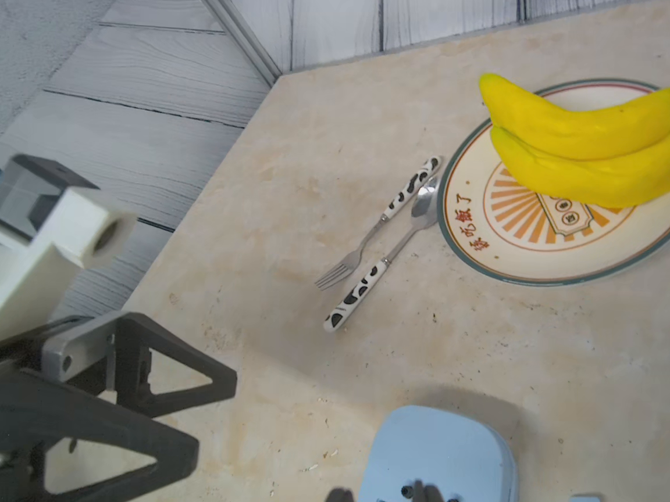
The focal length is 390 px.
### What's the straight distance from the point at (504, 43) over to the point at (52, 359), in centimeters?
Roughly 49.5 centimeters.

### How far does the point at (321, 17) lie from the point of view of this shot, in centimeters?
Roughly 64.0 centimeters.

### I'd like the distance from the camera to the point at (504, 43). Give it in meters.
Roughly 0.447 meters.

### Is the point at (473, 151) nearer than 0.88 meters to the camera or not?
Yes.

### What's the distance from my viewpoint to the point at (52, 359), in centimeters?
Roughly 18.4 centimeters.

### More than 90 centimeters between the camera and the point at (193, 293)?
No.

